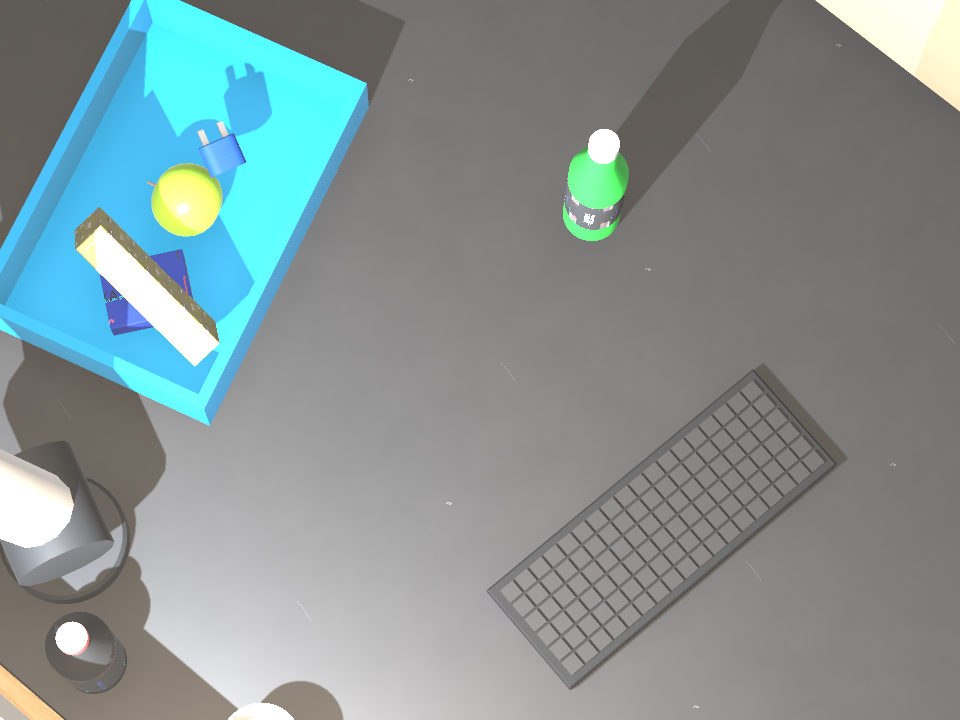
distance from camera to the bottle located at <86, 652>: 8.4 feet.
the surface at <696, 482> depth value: 9.0 feet.
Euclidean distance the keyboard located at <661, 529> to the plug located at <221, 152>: 1.9 feet.
